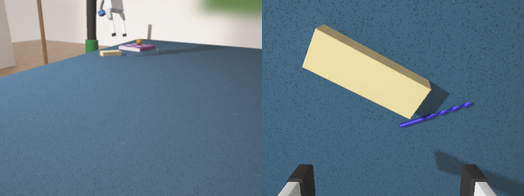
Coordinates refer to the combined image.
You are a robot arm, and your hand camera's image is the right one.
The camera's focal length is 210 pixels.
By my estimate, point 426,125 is 208 millimetres from the camera.
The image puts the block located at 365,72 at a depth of 163 millimetres.
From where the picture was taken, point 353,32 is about 168 millimetres away.
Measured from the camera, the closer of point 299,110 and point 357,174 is point 299,110.
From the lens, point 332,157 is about 234 millimetres away.
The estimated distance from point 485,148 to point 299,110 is 195 millimetres.
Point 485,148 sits 219 millimetres from the camera.
